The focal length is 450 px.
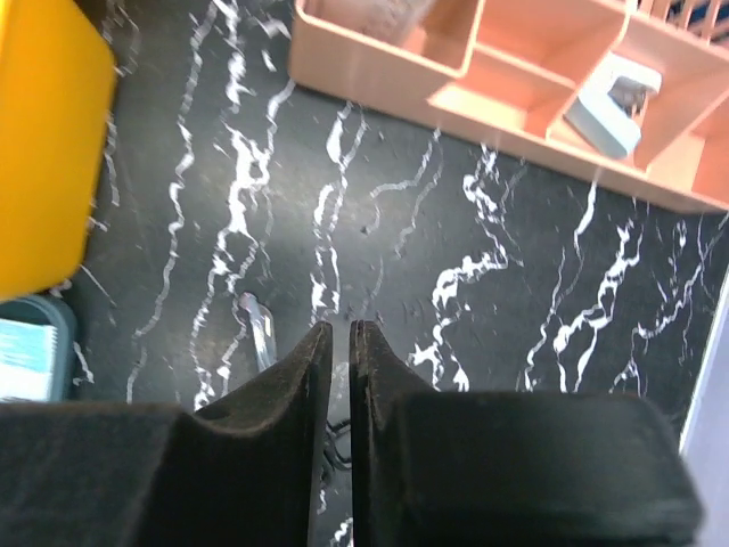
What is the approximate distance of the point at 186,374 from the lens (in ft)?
0.948

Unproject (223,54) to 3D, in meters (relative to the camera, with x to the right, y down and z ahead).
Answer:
(-0.087, -0.137, 0.273)

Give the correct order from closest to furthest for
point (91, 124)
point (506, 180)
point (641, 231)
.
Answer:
point (91, 124), point (506, 180), point (641, 231)

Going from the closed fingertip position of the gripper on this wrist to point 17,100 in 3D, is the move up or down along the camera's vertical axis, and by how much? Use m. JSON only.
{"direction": "up", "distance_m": 0.082}

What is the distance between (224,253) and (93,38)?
130mm

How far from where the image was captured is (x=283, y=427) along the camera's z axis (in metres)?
0.066

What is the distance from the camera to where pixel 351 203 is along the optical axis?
30.0 centimetres

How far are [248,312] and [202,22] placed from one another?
18.1cm

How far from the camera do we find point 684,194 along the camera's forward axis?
0.311 m

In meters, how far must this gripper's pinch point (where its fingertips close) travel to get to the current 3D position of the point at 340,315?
0.158

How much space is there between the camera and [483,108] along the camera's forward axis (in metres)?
0.301

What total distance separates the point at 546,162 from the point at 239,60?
0.714 feet

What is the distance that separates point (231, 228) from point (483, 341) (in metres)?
0.195

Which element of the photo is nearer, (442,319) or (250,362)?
(250,362)

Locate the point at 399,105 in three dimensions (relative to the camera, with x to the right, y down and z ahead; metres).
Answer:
(0.021, -0.108, 0.280)

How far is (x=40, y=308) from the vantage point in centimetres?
24.2

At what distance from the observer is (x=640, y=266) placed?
0.356 m

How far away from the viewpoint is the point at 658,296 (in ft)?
1.190

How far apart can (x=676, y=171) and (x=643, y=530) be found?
406 mm

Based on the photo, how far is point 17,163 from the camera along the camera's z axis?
0.562 feet

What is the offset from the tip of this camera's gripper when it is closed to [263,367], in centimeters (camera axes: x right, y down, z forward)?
(-5.9, 4.3, 14.7)

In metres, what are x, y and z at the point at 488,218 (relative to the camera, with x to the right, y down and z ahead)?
(0.088, -0.043, 0.323)

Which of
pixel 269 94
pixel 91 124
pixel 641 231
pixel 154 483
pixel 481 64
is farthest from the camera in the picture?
pixel 641 231

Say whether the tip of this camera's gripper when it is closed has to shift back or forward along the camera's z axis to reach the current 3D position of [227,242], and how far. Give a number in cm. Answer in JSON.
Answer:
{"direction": "forward", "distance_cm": 13.6}

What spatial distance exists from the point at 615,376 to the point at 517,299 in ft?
0.374
